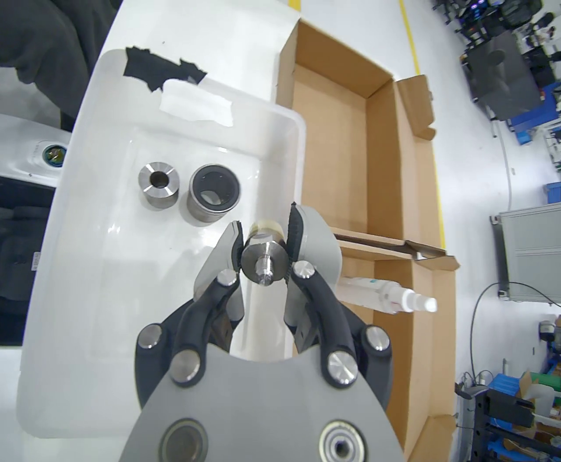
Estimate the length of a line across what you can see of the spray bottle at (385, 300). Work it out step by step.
True size ≈ 4.0 cm
Edges: (383, 312), (389, 281)
Size in the image = √((389 − 383)² + (312 − 281)²) = 32 px
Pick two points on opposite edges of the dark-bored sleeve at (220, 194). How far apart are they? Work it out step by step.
True size ≈ 5.0 cm
Edges: (188, 191), (240, 196)
Size in the image = √((240 − 188)² + (196 − 191)²) = 52 px
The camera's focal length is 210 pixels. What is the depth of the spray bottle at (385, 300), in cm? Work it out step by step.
Distance = focal length × true size ÷ size in the image = 210 × 4.0 ÷ 32 = 26.2 cm
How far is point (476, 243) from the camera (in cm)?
200.1
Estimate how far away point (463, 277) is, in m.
1.766
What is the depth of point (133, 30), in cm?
26.9
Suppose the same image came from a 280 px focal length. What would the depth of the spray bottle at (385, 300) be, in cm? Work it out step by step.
Distance = focal length × true size ÷ size in the image = 280 × 4.0 ÷ 32 = 35.0 cm
